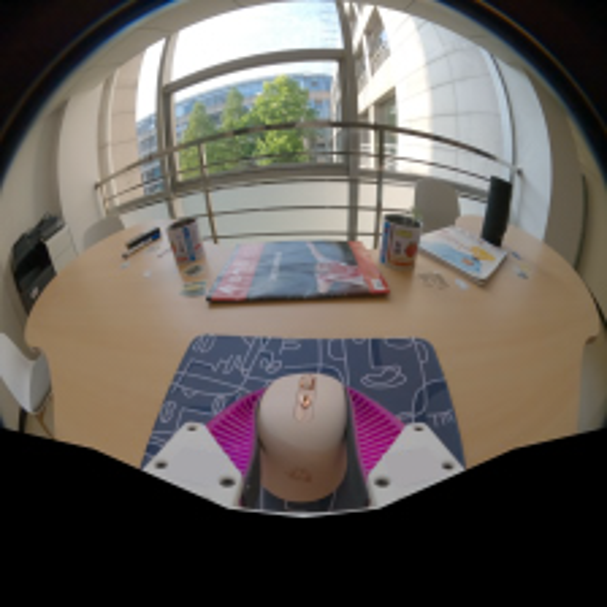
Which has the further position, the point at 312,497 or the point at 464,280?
the point at 464,280

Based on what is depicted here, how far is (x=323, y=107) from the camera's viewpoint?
124.7cm

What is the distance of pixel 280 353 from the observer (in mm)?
266

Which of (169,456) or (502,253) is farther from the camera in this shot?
(502,253)

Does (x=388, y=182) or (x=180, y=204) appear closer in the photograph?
(x=388, y=182)

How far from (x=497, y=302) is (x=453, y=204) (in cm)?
118.6

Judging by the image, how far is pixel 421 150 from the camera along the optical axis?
1.316m

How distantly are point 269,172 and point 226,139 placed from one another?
17.58 inches

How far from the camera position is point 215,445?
0.078m

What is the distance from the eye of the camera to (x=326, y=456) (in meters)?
0.099

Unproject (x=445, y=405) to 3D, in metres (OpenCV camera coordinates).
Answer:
(0.145, 0.105, 0.193)

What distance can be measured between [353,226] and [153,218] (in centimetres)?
185.7

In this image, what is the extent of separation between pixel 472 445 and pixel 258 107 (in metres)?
1.981

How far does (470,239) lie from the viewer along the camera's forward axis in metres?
0.513

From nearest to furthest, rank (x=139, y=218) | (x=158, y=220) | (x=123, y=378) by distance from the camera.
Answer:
(x=123, y=378) → (x=158, y=220) → (x=139, y=218)

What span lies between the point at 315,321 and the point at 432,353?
155 mm

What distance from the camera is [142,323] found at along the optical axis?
1.042 ft

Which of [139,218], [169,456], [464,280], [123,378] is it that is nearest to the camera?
[169,456]

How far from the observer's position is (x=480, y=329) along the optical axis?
0.898 ft

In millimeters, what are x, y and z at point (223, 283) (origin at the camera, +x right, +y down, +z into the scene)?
(-135, -33, 384)

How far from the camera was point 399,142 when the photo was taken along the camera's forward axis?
1.303 metres

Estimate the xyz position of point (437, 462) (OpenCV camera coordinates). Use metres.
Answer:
(0.050, 0.060, 0.062)

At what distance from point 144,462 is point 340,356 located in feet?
0.806
